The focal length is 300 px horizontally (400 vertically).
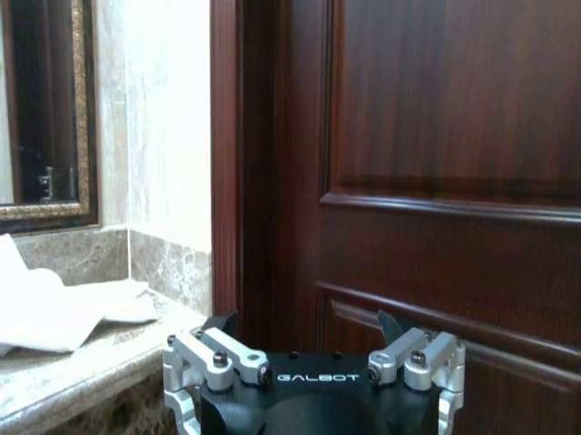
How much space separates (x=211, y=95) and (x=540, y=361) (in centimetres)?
58.7

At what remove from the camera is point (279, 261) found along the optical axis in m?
0.642

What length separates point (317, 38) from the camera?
0.563 metres

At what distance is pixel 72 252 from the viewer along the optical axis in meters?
0.697

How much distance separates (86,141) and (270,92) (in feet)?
1.525

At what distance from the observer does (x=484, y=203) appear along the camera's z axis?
415 millimetres

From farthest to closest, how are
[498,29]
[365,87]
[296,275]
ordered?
[296,275] > [365,87] > [498,29]

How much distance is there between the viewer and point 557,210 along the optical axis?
1.210 feet

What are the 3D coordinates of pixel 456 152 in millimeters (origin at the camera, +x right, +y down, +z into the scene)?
(237, -76, 434)

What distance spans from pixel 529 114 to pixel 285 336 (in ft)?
1.659

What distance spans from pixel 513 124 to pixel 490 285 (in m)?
0.166

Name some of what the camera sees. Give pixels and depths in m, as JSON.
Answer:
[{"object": "towel", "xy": [54, 313], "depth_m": 0.497}]

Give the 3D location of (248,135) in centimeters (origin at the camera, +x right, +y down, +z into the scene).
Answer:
(-8.9, -12.4, 56.8)

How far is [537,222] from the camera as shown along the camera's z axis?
1.248 ft

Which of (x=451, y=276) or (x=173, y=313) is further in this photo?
(x=173, y=313)

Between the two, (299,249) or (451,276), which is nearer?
(451,276)

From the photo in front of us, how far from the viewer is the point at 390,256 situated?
0.497 meters

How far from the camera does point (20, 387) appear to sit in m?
0.399
